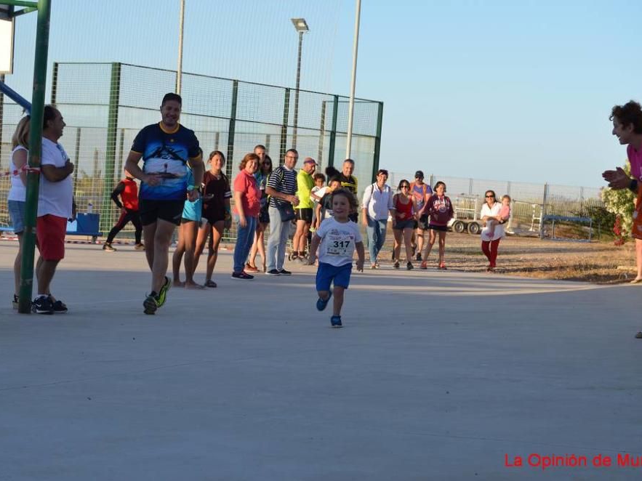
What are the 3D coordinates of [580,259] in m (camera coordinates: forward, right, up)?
(27.92, 7.07, -0.50)

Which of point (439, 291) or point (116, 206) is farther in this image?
point (116, 206)

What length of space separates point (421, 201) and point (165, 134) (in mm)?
13419

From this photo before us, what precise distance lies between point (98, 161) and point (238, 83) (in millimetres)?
3835

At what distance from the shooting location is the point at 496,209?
21.3 m

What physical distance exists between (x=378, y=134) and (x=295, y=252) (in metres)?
8.01

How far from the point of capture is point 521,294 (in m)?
13.8

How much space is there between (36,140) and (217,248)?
4.53 metres

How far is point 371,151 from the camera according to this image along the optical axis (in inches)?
1028

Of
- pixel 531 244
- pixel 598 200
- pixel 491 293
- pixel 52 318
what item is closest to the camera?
pixel 52 318

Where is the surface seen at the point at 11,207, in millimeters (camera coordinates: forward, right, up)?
(9146, -2772, 296)

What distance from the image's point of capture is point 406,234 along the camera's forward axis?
19.8 m

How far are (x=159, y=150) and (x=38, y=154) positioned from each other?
44.6 inches

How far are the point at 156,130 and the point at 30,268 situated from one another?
1.72 meters

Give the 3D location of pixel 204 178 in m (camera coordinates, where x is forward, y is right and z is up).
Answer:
(13.04, -1.48, 0.79)

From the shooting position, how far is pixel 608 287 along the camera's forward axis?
1586 cm

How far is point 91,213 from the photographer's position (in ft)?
76.1

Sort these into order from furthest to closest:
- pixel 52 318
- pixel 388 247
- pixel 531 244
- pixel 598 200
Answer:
1. pixel 598 200
2. pixel 531 244
3. pixel 388 247
4. pixel 52 318

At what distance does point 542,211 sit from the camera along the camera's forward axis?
168 ft

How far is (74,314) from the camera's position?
904 centimetres

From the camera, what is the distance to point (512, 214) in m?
56.7

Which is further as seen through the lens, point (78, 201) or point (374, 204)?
point (78, 201)
